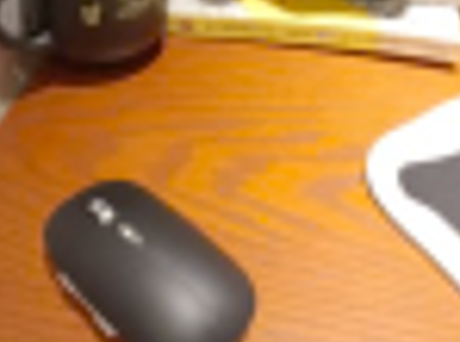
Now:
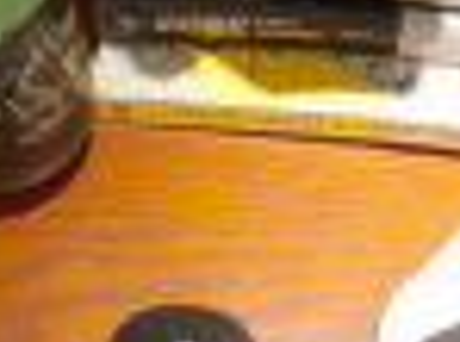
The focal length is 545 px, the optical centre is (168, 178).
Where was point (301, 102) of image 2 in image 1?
[316, 20]
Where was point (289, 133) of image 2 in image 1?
[308, 47]
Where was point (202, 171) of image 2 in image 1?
[242, 64]
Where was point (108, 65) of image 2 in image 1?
out of view
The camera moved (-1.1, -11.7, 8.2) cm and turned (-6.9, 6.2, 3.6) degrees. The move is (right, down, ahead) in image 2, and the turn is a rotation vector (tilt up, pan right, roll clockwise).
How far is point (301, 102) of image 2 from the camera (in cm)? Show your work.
In image 1: (316, 20)
Lens distortion: too large to triangulate
Depth ~ 26.1 cm
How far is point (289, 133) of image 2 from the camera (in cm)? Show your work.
In image 1: (308, 47)
Lens distortion: too large to triangulate
Depth ~ 27.8 cm
